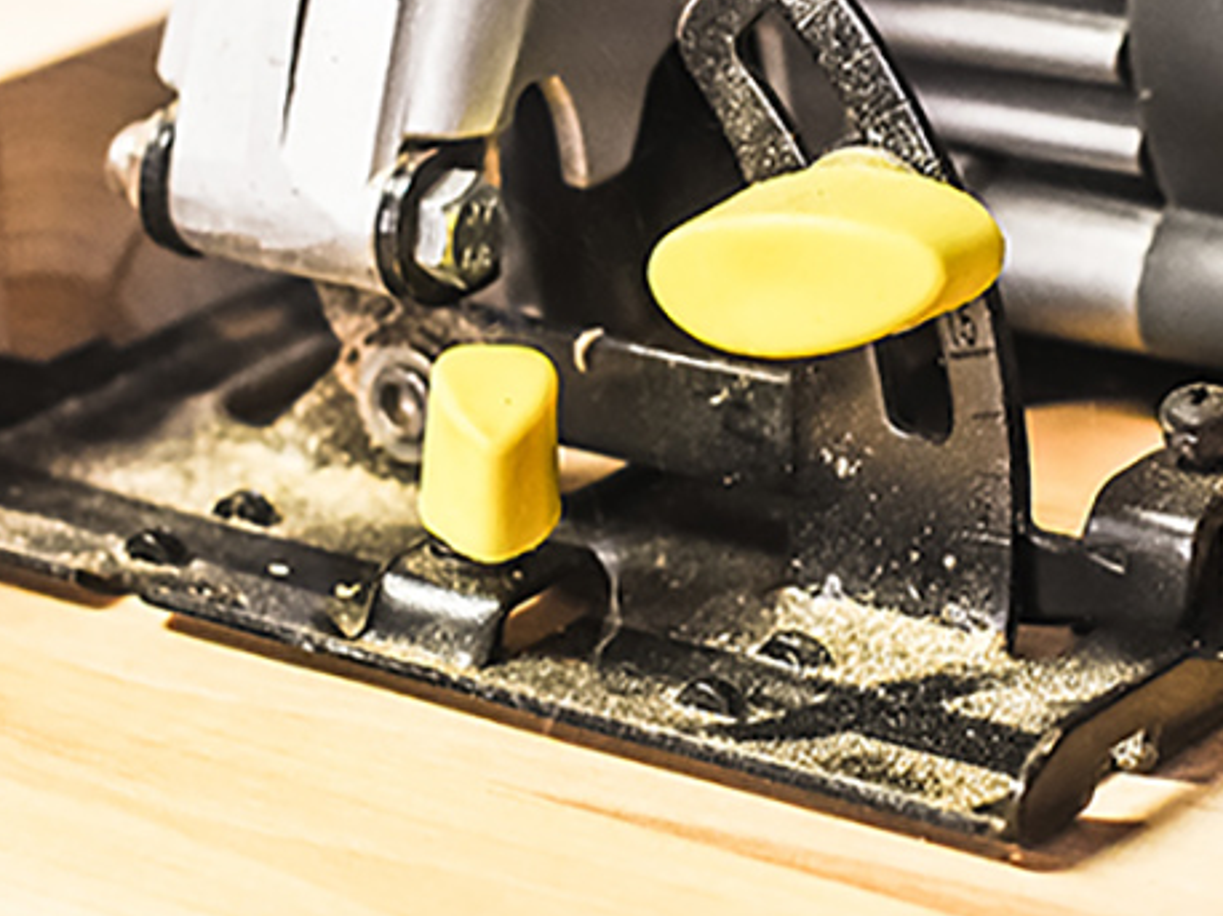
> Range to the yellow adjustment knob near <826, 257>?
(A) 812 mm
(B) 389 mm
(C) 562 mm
(C) 562 mm
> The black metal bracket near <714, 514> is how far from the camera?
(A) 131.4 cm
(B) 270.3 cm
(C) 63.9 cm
(C) 63.9 cm
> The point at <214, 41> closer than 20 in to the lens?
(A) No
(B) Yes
(A) No
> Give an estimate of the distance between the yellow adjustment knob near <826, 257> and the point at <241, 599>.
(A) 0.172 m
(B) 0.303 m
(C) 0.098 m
(C) 0.098 m
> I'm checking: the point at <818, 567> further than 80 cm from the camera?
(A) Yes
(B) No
(B) No
